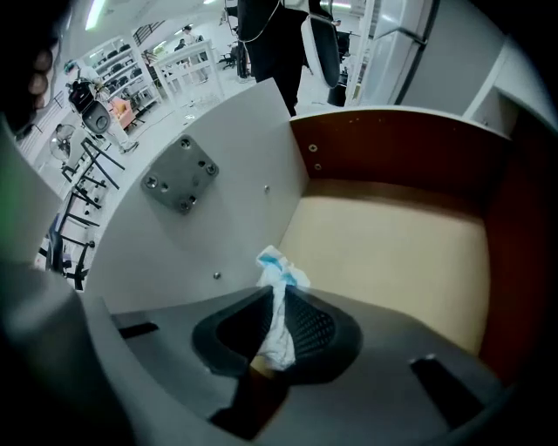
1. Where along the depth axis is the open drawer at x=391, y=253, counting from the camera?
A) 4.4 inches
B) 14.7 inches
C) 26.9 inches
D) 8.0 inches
A)
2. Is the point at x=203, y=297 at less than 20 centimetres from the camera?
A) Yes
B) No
A)
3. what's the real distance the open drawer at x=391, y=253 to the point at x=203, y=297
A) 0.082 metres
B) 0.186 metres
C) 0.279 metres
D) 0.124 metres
B)
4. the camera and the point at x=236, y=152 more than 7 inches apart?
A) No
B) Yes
A)
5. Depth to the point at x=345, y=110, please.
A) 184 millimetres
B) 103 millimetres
B)
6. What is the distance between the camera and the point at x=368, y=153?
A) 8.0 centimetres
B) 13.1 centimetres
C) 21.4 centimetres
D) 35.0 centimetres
B)
